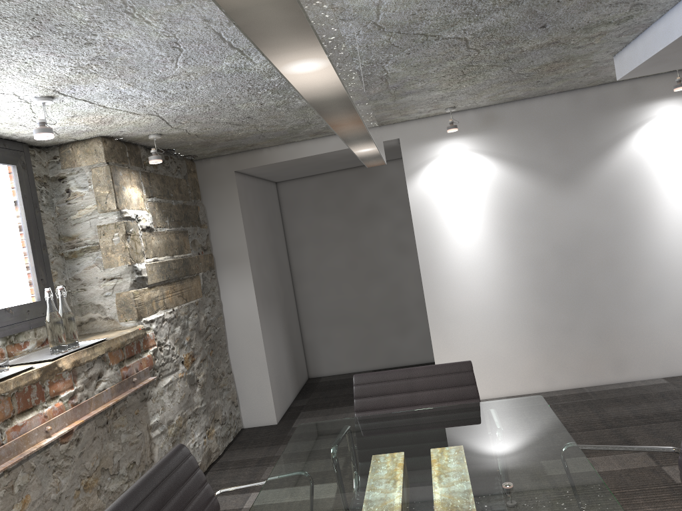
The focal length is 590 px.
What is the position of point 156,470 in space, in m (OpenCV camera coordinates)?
(-0.52, 0.60, 1.66)

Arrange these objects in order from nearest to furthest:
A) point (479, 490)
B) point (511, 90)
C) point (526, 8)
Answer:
point (479, 490) < point (526, 8) < point (511, 90)

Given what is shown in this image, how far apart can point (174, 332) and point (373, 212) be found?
266 centimetres

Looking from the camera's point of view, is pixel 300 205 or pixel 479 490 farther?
pixel 300 205

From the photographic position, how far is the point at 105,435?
9.22ft

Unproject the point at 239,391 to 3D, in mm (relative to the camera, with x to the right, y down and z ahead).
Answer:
(-804, 1078, 4673)

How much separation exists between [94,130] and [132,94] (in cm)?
65

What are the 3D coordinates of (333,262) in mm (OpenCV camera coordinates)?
(-77, 70, 5901)

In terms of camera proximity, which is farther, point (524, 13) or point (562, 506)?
point (524, 13)

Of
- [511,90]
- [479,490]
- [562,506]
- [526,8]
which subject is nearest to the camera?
[562,506]

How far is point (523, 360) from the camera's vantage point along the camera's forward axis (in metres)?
4.38

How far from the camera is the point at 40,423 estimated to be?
2343 mm

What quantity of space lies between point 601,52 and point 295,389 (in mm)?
3679

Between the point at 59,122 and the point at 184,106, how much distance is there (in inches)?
23.5

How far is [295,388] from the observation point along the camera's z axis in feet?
17.7

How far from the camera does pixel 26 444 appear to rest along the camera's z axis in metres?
2.23

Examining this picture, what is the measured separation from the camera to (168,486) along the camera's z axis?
1.66 meters

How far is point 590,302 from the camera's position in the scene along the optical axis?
4296 mm

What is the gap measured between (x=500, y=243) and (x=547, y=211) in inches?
16.0

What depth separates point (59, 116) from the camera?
274 centimetres

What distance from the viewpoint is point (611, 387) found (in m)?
4.23

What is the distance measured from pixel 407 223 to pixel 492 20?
348 centimetres

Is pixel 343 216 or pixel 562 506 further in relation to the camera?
pixel 343 216
